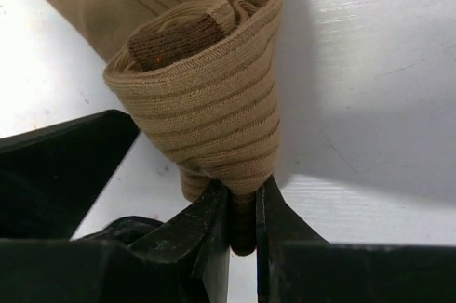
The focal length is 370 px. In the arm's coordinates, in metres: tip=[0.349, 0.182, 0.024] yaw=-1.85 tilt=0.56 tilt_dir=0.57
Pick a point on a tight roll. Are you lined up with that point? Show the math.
Tight roll: pixel (199, 98)
Going straight down, the gripper lands at: (260, 162)
Gap right in the image ~ -0.002 m
Gap up in the image ~ 0.045 m
Image right, in the arm's axes = (cos(yaw), sin(yaw)) = (cos(-1.85), sin(-1.85)) = (-0.276, -0.961)
Image up, in the arm's axes = (-sin(yaw), cos(yaw)) = (0.961, -0.276)
Move = gap right * image right + gap up * image up = -0.002 * (-0.276, -0.961) + 0.045 * (0.961, -0.276) = (0.044, -0.010) m
Target = tip + move = (0.349, 0.182) + (0.044, -0.010) = (0.393, 0.172) m
Distance to move = sqrt(0.044**2 + (-0.010)**2) = 0.045 m
Lined up (within 0.02 m)? 0.045 >= 0.02, so no
